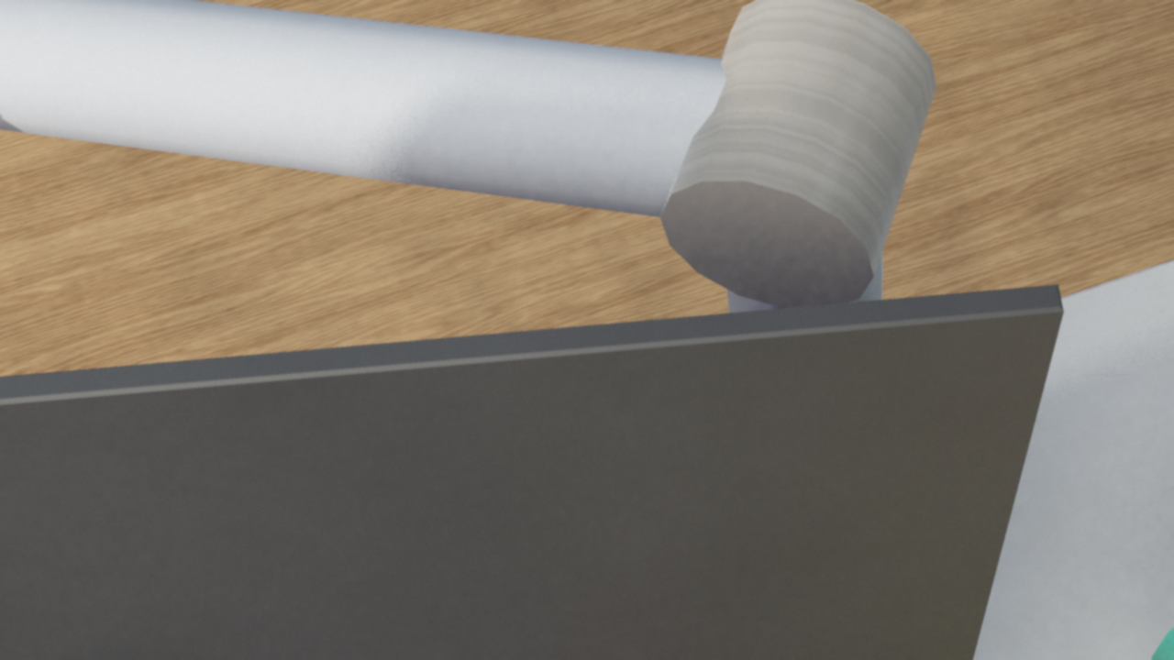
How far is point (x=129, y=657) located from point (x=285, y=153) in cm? around 17.4 cm
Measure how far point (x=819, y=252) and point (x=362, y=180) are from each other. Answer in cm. around 144.5 cm
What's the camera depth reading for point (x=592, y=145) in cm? around 85.0 cm
